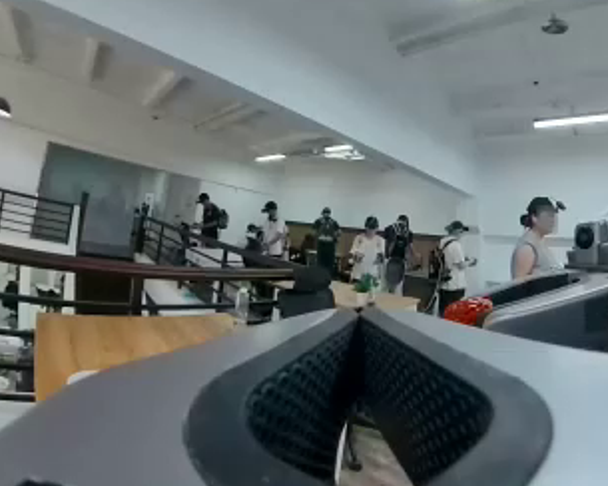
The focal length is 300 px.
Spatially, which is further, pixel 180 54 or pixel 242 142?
pixel 242 142

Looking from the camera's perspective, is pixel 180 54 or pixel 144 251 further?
pixel 144 251

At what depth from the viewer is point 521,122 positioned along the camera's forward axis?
10.107ft

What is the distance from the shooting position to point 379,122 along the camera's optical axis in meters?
2.204

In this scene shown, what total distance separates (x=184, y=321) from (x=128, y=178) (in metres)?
5.132

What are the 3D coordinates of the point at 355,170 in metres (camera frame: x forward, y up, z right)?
(5.155, 1.269, 0.900)

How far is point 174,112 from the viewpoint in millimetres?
5276

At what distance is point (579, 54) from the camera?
1683 mm

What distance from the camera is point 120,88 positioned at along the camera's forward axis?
4563 millimetres

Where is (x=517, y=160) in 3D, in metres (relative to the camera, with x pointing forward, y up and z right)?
(3.317, 1.002, 2.861)

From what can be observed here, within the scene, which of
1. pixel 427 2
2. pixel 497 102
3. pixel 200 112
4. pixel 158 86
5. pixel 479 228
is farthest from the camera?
pixel 200 112

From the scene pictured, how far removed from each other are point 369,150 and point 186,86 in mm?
3543

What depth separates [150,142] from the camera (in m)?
5.221

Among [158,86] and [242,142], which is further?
[242,142]

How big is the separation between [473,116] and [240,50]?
123.85 inches

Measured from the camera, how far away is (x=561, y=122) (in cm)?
214.6

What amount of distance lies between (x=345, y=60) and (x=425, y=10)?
0.884 m

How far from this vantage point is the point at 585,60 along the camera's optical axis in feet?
5.629

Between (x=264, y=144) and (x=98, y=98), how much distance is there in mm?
3101

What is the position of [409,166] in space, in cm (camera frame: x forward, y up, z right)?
(255.5, 67.7, 95.4)

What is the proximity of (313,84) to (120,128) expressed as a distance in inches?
183.38

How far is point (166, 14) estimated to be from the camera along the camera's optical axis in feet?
3.716

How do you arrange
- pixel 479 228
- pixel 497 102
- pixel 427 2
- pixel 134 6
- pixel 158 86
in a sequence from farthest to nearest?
1. pixel 158 86
2. pixel 479 228
3. pixel 497 102
4. pixel 427 2
5. pixel 134 6
